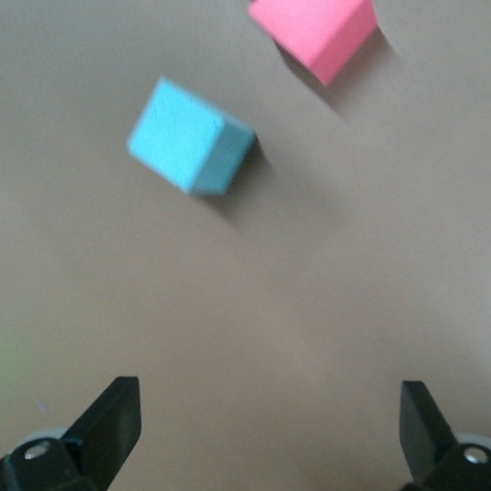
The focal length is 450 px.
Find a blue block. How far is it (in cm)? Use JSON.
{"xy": [195, 144], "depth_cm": 31.9}
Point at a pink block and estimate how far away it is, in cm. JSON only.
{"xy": [316, 10], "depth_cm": 29.2}
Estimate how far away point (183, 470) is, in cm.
41.4
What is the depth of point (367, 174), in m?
0.349
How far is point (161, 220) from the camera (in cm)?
40.0
